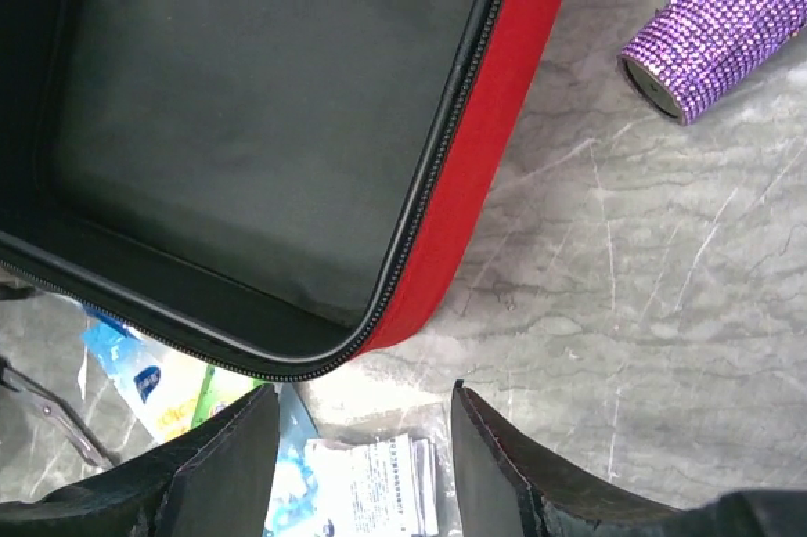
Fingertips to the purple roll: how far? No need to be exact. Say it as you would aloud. fifteen centimetres
